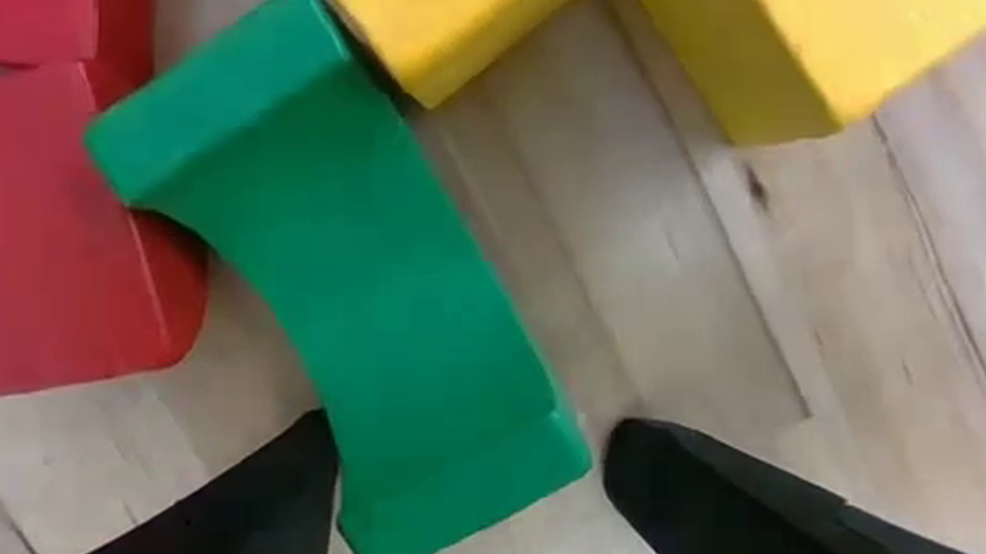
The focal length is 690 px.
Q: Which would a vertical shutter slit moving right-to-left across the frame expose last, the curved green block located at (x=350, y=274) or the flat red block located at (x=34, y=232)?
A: the flat red block
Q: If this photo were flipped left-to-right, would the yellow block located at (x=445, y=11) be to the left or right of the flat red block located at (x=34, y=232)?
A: left
